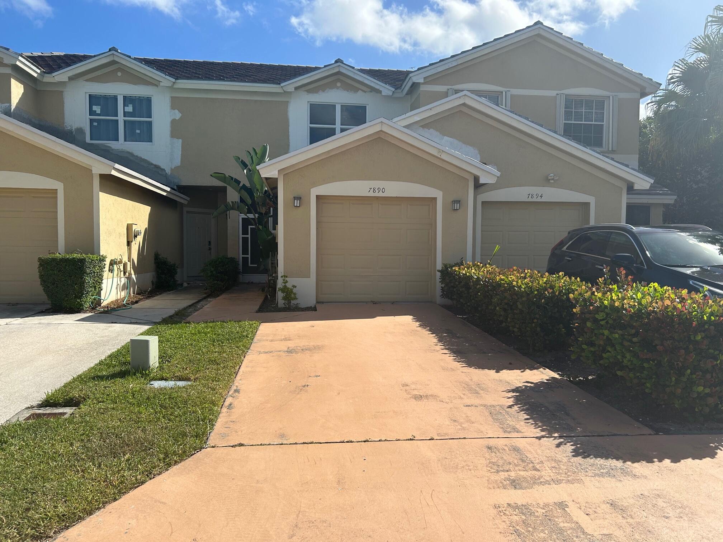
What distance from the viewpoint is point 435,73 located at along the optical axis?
1523 centimetres

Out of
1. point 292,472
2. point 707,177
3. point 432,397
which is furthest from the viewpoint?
point 707,177

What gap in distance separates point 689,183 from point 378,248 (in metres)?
14.6

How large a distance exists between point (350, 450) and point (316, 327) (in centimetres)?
464

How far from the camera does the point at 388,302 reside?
11.1 meters

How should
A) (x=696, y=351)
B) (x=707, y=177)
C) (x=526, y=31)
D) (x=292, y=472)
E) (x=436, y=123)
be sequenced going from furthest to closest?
(x=707, y=177) > (x=526, y=31) > (x=436, y=123) > (x=696, y=351) > (x=292, y=472)

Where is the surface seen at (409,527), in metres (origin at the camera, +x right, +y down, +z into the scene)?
(0.28, 1.52, 2.95)

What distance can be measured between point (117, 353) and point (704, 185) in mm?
20118

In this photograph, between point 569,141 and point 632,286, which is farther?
point 569,141

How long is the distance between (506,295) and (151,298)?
923 centimetres

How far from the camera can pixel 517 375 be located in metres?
5.93

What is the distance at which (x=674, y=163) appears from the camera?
61.9 feet

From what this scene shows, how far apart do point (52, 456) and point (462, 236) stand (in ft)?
29.2

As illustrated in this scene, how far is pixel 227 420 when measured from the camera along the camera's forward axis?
177 inches

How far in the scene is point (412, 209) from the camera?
11.1 metres

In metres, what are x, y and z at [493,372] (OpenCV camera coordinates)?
(1.60, 1.23, 6.05)

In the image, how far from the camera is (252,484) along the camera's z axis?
342 cm

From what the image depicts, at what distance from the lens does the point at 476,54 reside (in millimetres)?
15234

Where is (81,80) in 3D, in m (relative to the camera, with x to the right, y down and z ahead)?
(-8.51, -5.79, 15.21)

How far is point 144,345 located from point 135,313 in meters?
4.90

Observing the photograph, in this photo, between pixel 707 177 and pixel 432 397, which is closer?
pixel 432 397

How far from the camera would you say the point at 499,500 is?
322 cm

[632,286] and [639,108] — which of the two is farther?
[639,108]
